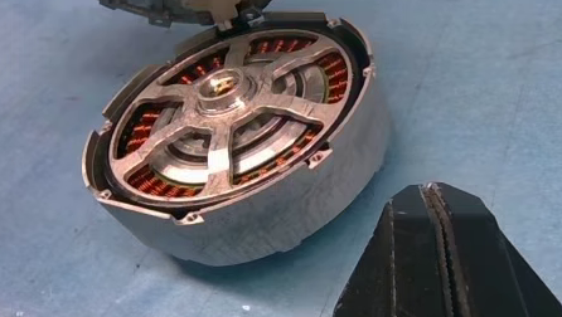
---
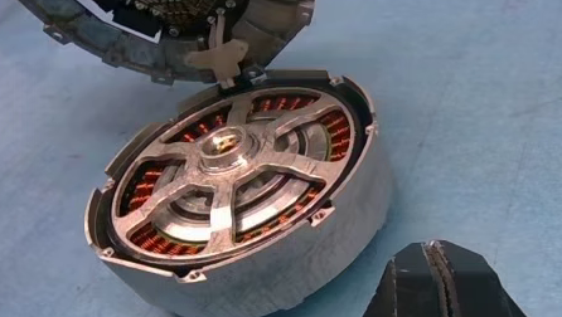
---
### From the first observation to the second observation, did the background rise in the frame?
no

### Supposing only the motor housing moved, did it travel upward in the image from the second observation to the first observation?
yes

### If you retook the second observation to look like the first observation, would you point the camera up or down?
down

